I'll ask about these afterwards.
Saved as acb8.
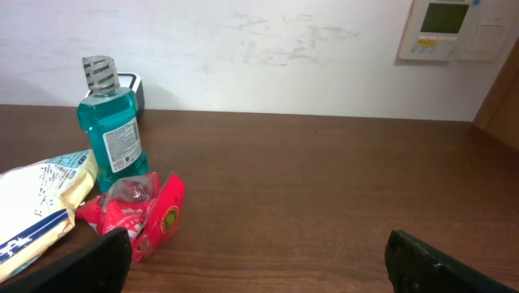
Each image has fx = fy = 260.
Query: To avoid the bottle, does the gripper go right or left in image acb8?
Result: right
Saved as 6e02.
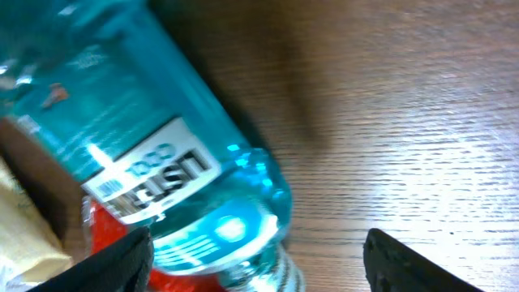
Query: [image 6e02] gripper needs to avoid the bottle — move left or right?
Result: right
